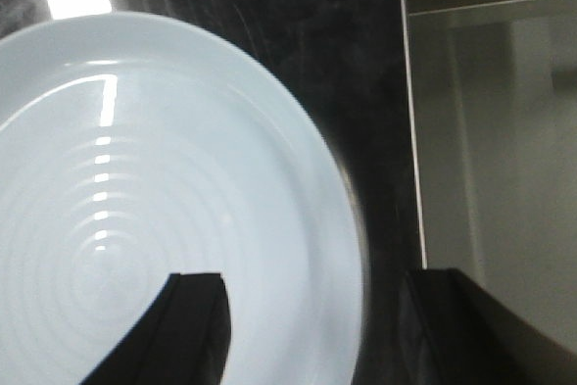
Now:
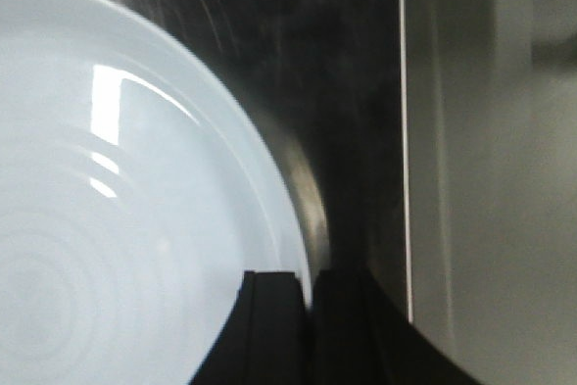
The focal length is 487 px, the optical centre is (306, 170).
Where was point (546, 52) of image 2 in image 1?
[566, 77]
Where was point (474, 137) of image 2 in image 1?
[501, 163]
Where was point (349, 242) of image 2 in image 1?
[367, 200]
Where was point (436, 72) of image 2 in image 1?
[458, 103]
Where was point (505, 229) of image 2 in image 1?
[541, 254]
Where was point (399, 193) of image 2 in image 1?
[408, 157]
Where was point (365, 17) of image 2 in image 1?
[372, 15]
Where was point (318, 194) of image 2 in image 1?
[340, 162]
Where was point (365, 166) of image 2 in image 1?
[378, 135]
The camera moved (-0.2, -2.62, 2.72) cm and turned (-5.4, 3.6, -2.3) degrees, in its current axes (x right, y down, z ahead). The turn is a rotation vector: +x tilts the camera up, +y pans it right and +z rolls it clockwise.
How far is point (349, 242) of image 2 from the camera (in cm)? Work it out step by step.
Match in image 1: (367, 200)
Lens distortion: small
With the camera's turn undone = (367, 200) rotated by (5.4, -3.6, 2.3) degrees = (336, 156)
Shift in y = 156 - 242 = -86 px
Pixels from centre = 156 - 170 = -14 px
Depth = (focal length * move down - pixels from centre * move ahead) / shift = (487 * (-2.62) - (-14) * 2.72) / (-86) = (-1275.94 - (-38.08)) / (-86) = -1237.86 / (-86) = 14.4 cm
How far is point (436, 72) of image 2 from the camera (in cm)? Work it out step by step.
Match in image 1: (458, 103)
Lens distortion: small
With the camera's turn undone = (458, 103) rotated by (5.4, -3.6, 2.3) degrees = (431, 63)
Shift in y = 63 - 72 = -9 px, too small to triangulate
Depth by eye ~ 92.1 cm
